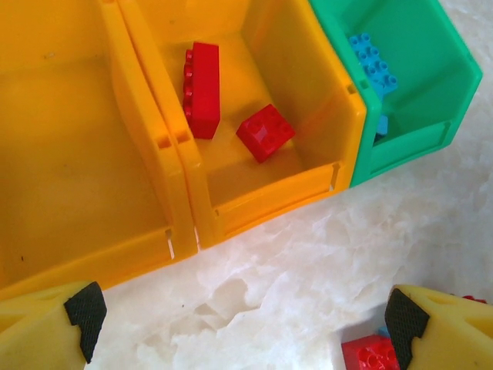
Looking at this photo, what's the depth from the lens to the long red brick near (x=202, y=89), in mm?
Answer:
Maybe 213mm.
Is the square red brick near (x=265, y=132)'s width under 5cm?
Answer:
yes
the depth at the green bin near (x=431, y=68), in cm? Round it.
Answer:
Roughly 25cm from the viewpoint.
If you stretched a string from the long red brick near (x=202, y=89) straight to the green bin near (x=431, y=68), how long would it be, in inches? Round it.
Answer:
Close to 8in.
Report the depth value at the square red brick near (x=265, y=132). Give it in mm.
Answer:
Its depth is about 231mm.
